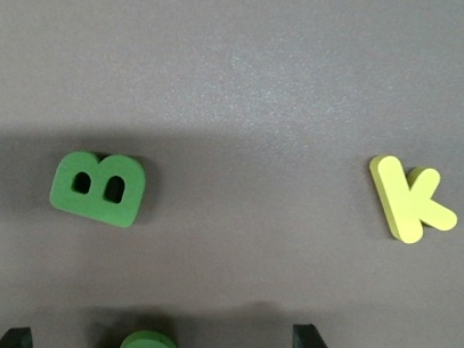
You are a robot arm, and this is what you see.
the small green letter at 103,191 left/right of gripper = left
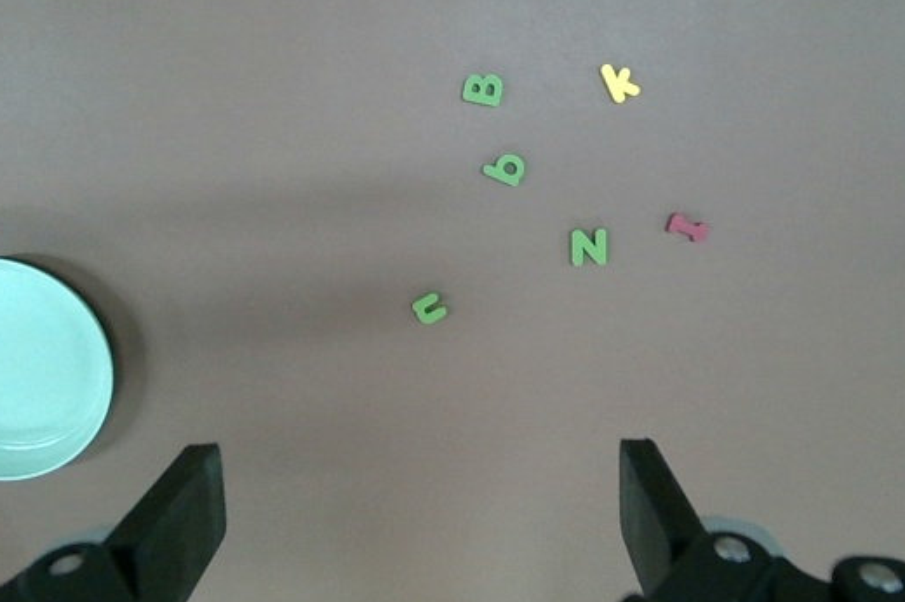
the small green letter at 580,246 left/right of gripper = right
